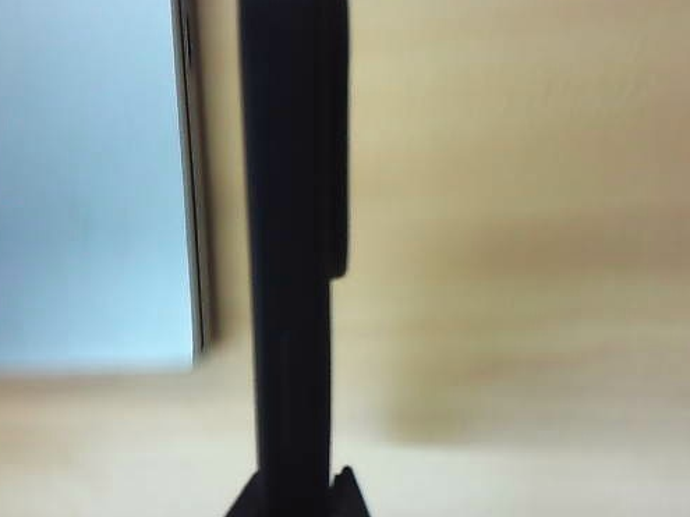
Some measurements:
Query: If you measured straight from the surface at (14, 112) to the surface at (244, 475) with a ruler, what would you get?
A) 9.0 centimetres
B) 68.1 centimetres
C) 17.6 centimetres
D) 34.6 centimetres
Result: C)
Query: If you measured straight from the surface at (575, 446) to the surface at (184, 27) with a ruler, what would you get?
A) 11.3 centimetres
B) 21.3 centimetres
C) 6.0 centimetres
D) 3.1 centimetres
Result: B)
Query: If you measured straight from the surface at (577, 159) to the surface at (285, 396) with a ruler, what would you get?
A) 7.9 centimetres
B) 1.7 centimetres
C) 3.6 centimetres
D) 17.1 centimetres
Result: D)
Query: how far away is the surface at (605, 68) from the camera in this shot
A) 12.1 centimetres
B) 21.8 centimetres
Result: B)
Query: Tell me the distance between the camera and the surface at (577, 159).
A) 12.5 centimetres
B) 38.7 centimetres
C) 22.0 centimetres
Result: C)
